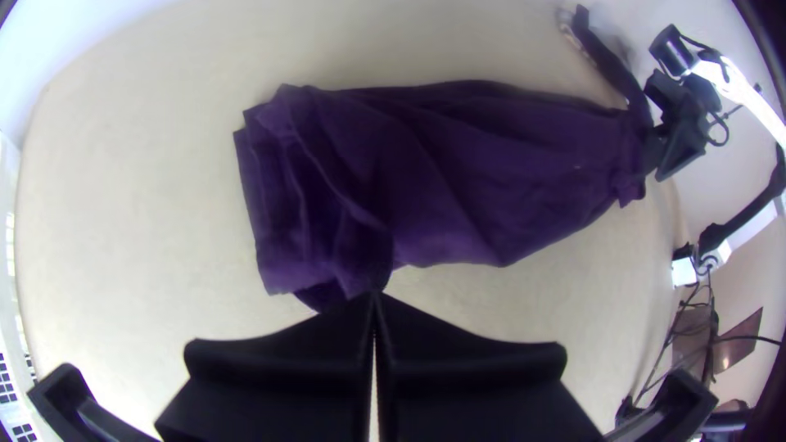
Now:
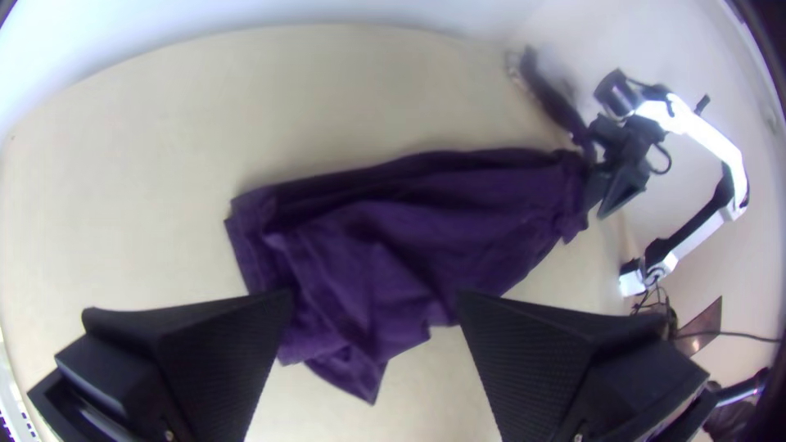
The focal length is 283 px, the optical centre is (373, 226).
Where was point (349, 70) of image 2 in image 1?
[385, 4]
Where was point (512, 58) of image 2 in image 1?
[563, 15]
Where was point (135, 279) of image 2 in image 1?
[136, 196]
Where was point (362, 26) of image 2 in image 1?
out of view
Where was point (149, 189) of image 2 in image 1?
[164, 110]
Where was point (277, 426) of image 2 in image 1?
hidden
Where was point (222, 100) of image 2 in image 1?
[247, 29]
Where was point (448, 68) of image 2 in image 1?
[494, 13]
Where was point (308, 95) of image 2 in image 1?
[339, 23]
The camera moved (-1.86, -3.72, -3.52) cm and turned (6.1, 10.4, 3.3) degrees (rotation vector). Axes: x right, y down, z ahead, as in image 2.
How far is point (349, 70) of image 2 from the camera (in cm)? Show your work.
Match in image 1: (385, 4)
Lens distortion: too large to triangulate
Estimated depth ~ 32.0 cm
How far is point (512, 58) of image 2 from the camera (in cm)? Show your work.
Match in image 1: (563, 15)
Lens distortion: too large to triangulate
Estimated depth ~ 55.3 cm
